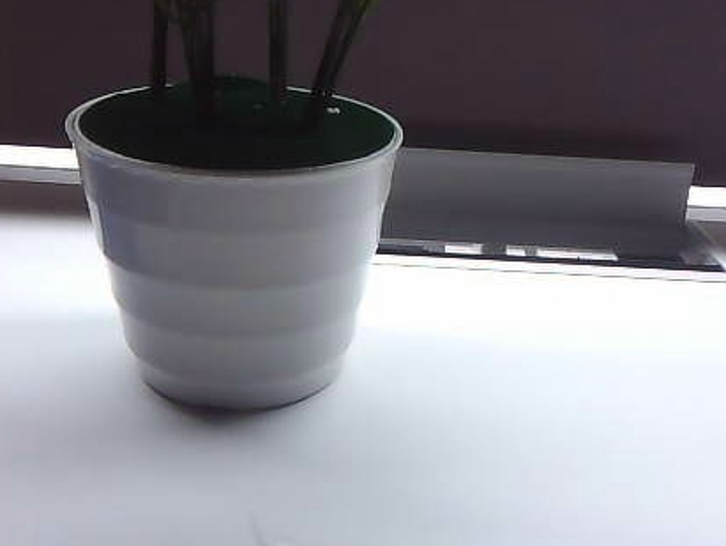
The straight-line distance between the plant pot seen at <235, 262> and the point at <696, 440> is 9.7 in.
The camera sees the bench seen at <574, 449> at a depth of 15.4 in.
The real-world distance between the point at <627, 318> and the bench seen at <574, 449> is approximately 6.0 in.
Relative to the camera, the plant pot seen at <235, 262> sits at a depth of 13.8 in.
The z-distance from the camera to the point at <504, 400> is 16.7 in.
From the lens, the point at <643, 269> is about 22.9 in away.
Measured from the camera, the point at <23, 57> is 25.8 in away.
